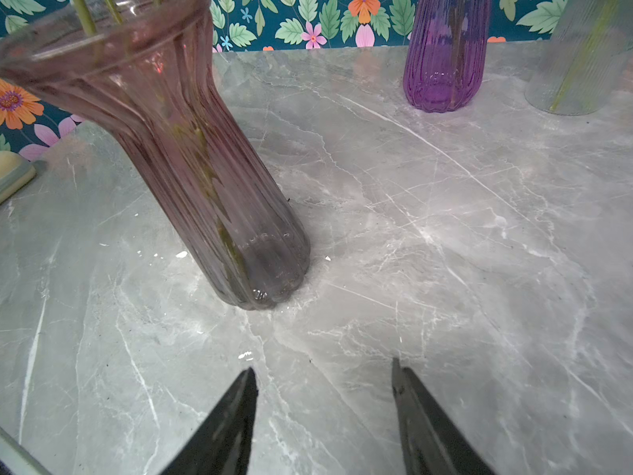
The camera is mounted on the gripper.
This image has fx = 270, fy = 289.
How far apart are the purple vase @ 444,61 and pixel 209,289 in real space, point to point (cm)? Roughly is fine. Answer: 39
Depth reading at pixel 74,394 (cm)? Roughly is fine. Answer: 25
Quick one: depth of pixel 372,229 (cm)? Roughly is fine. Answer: 29
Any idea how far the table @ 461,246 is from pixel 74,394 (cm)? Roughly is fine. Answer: 38
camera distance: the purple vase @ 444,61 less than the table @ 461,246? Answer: No
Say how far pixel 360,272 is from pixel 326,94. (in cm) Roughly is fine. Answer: 34
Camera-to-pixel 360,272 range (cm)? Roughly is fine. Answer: 26
